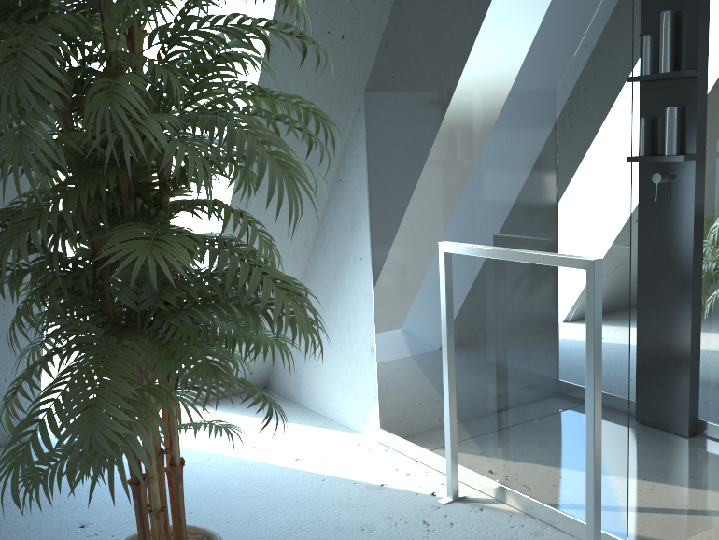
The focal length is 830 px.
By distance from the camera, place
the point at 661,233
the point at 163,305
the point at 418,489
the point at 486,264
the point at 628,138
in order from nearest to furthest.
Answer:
the point at 163,305 → the point at 628,138 → the point at 486,264 → the point at 418,489 → the point at 661,233

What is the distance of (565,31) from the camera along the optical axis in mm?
2246

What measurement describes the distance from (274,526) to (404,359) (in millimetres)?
807

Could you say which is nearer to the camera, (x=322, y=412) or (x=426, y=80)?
(x=426, y=80)

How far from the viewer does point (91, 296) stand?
1777 millimetres

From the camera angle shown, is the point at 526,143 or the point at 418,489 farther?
the point at 418,489

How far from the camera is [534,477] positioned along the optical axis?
255 cm

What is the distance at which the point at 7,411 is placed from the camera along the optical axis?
1.92m

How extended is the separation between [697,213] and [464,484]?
1.31 metres

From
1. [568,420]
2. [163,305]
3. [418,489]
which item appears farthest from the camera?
[418,489]

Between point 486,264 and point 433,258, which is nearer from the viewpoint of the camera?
point 486,264

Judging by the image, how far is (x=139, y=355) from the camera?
1.67 m

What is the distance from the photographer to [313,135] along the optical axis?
1781 millimetres

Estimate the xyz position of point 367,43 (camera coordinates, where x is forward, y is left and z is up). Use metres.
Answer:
(2.95, -0.03, 0.79)

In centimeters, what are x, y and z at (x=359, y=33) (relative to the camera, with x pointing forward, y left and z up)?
(290, 0, 82)

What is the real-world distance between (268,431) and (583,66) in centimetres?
202

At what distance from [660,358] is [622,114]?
1.45 m

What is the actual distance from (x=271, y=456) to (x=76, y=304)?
1633mm

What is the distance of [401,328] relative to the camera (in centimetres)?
307

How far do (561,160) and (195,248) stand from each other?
1.22m

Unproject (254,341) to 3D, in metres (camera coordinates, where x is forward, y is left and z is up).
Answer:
(1.71, 0.22, -0.15)

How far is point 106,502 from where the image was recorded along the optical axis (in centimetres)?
285

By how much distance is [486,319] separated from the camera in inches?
104
